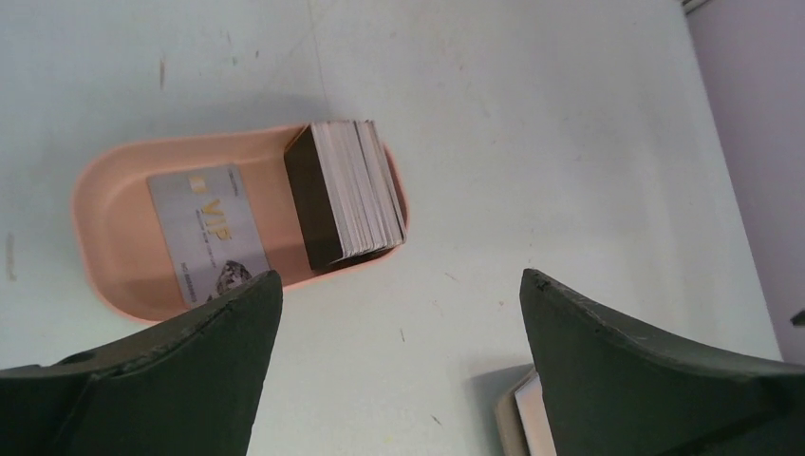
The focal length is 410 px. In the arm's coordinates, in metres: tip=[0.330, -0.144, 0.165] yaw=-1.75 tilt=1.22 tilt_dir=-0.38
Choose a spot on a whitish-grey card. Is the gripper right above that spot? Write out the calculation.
Whitish-grey card: pixel (205, 214)
Where the gripper would land: (295, 311)
Error right in the image ≈ -0.065 m
Error up in the image ≈ 0.059 m
Image right, in the arm's axes = (cos(yaw), sin(yaw)) = (cos(-1.75), sin(-1.75)) = (-0.178, -0.984)
Image up, in the arm's axes = (-sin(yaw), cos(yaw)) = (0.984, -0.178)
Move = error right * image right + error up * image up = -0.065 * (-0.178, -0.984) + 0.059 * (0.984, -0.178) = (0.070, 0.053) m
Target = tip + move = (0.330, -0.144) + (0.070, 0.053) = (0.400, -0.091) m
Length of the move = sqrt(0.070^2 + 0.053^2) = 0.088 m
Lined up (within 0.02 m)? 0.088 >= 0.02, so no
